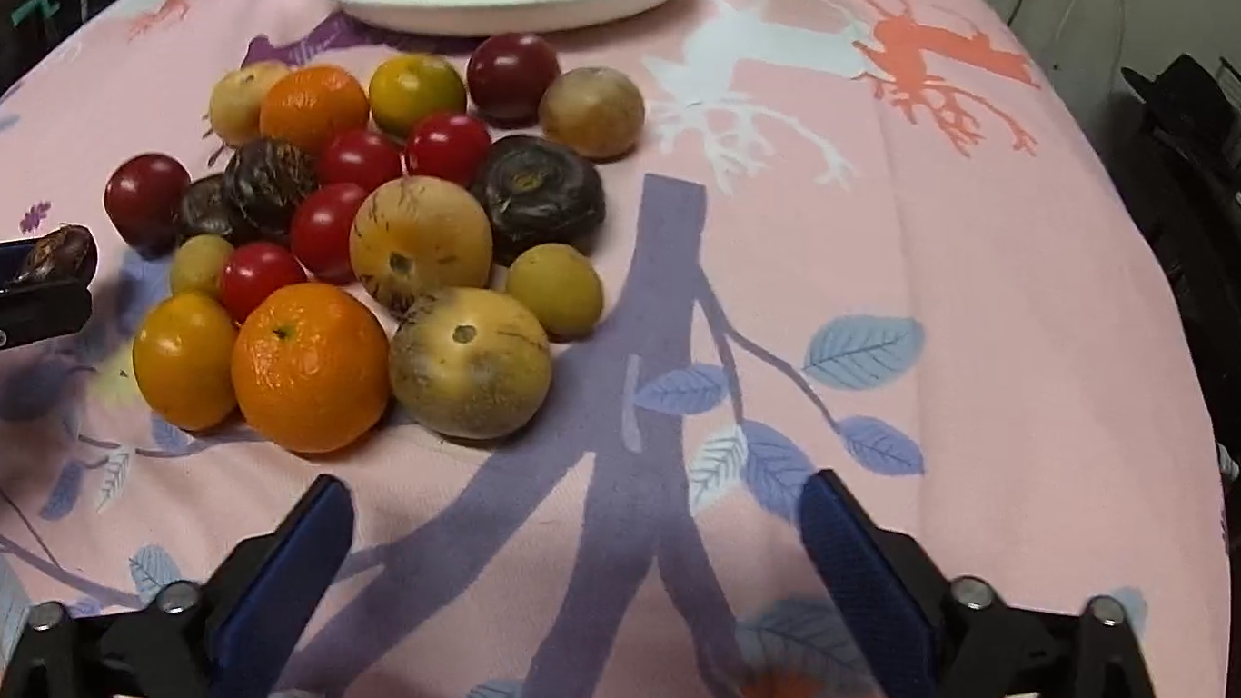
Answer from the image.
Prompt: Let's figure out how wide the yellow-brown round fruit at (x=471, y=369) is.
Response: 40 millimeters

